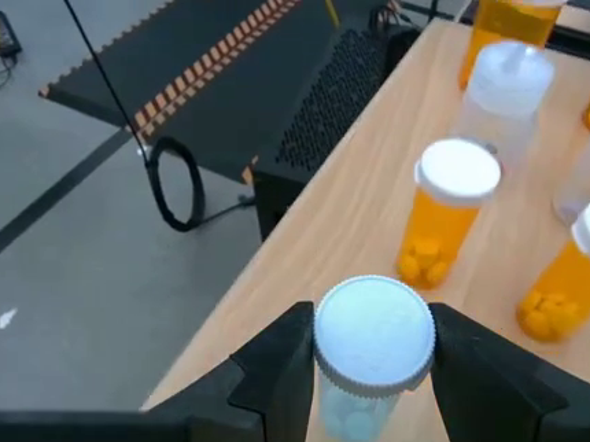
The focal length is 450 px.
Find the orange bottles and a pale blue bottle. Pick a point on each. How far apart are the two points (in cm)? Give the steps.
Orange bottles: at (441, 213), depth: about 15.2 cm
Pale blue bottle: at (371, 360), depth: about 8.8 cm
Difference across the image: about 4.6 cm
Depth difference = 15.2 - 8.8 = 6.4 cm
Distance = sqrt(difference across the image^2 + depth difference^2) = sqrt(4.6^2 + 6.4^2) = 7.9 cm
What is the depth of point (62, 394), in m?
1.10
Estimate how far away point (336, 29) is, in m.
1.08
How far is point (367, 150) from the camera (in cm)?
23.4
